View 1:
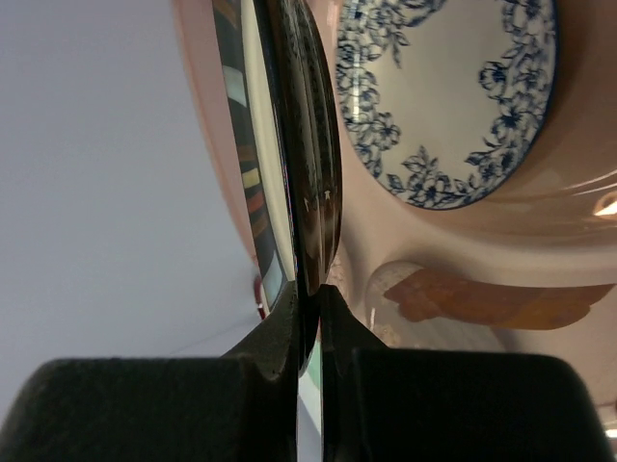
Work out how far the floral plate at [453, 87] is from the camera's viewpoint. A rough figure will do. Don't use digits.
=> thirty centimetres
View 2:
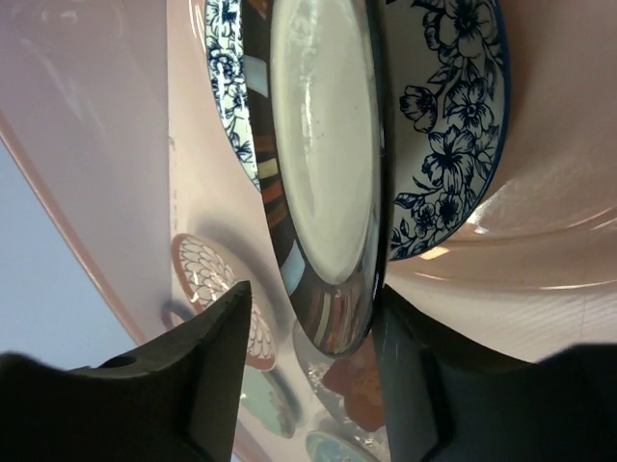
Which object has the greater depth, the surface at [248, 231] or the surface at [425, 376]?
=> the surface at [248, 231]
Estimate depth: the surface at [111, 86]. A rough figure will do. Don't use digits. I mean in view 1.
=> thirty-nine centimetres
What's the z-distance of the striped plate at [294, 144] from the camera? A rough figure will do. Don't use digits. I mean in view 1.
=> twelve centimetres
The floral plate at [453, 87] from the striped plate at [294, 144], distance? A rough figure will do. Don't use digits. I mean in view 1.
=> twenty-three centimetres
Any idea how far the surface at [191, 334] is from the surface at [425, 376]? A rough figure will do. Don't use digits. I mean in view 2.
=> six centimetres
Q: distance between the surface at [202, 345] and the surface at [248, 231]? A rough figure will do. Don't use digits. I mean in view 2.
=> thirty-two centimetres
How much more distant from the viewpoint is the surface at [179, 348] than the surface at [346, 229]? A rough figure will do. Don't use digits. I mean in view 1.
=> fifty-one centimetres
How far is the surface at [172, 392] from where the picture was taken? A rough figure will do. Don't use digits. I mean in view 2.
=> eight centimetres
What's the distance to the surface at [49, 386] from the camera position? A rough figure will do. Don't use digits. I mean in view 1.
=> three centimetres
